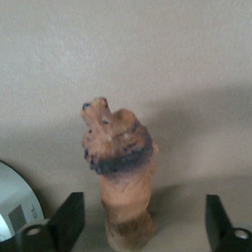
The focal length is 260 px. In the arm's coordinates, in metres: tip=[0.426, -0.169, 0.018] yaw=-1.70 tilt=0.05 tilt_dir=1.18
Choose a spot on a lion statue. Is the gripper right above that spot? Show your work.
Lion statue: at (119, 168)
Spot straight below the gripper: (145, 214)
Offset right in the image: about -0.006 m
Offset up in the image: about 0.042 m
Image right, in the arm's axes = (cos(yaw), sin(yaw)) = (cos(-1.70), sin(-1.70)) = (-0.129, -0.992)
Image up, in the arm's axes = (-sin(yaw), cos(yaw)) = (0.992, -0.129)
Move = offset right * image right + offset up * image up = -0.006 * (-0.129, -0.992) + 0.042 * (0.992, -0.129) = (0.042, 0.001) m
Goal = tip + move = (0.426, -0.169) + (0.042, 0.001) = (0.468, -0.168) m
Distance to move = sqrt(0.042^2 + 0.001^2) = 0.042 m
Lined up (within 0.02 m)? 0.042 >= 0.02, so no
